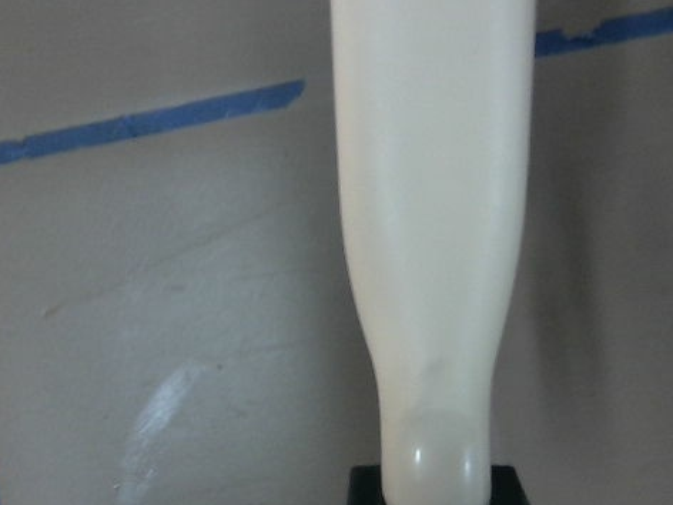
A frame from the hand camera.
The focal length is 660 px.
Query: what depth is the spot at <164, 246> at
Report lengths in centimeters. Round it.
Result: Roughly 31cm from the viewpoint.
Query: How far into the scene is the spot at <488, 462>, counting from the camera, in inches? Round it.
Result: 5in or so.
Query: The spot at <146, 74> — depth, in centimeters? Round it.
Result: I'd say 30cm.
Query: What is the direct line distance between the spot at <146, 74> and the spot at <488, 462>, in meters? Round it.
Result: Looks like 0.24m.
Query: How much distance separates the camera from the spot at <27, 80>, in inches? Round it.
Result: 12in.
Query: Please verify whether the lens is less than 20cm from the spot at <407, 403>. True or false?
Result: true
